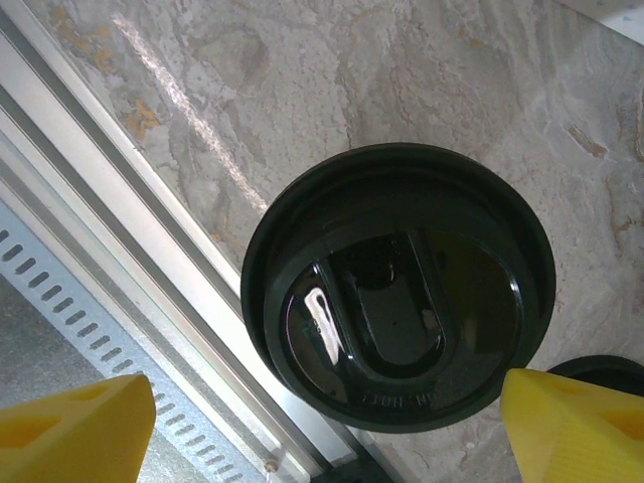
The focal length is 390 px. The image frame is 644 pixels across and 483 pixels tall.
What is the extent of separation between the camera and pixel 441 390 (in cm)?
10.7

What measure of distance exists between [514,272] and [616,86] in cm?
15.7

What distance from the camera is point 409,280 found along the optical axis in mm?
95

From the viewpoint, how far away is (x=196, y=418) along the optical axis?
0.915 feet

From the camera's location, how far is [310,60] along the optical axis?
19.3 centimetres

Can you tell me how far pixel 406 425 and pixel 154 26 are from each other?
20.7cm

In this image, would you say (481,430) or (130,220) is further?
(481,430)

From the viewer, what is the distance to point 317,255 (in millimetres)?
92

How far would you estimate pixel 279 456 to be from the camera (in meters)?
0.29

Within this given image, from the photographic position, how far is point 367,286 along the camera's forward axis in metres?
0.10

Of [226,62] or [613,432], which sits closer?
[613,432]

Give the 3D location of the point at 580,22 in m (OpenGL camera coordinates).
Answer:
(0.118, 0.101, -0.180)

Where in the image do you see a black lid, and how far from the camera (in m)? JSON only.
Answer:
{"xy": [397, 287], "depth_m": 0.095}

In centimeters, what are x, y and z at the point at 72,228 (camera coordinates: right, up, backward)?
(-14.9, 0.8, -23.2)

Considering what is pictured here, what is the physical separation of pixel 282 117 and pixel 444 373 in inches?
5.91

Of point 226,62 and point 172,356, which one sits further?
point 172,356

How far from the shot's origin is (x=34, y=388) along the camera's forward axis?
28.5 centimetres

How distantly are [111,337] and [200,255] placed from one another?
0.300 ft
